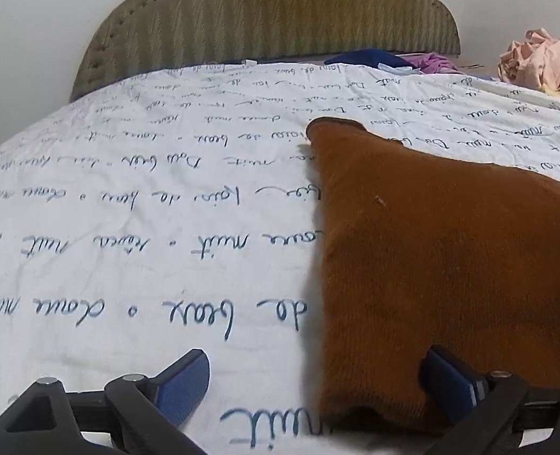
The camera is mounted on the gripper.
The padded olive headboard near (270,5) is how far from the camera?
About 1322 mm
Please determine whether point (177,247) is closer to the camera than the brown knitted garment near (455,247).
Nope
Any idea how far point (435,205) is from the brown knitted garment near (455,247)?
About 32 mm
The padded olive headboard near (270,5) to point (177,247), how far?
About 1373 mm
From where this photo was taken, how far away is point (430,30)?
About 1927 mm
From where this photo was taken, how far away is point (435,205)?
About 197 mm
Which is the closer of the two, point (364,335) or point (79,114)?
Point (364,335)
